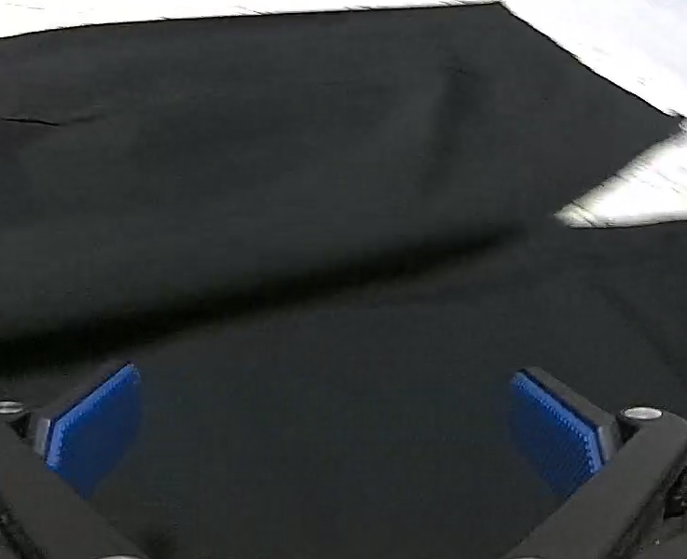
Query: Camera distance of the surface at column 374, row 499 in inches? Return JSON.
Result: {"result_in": 7.1}
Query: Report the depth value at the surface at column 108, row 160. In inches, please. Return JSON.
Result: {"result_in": 10.4}
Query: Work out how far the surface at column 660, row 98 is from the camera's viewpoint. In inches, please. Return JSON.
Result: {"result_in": 18.3}
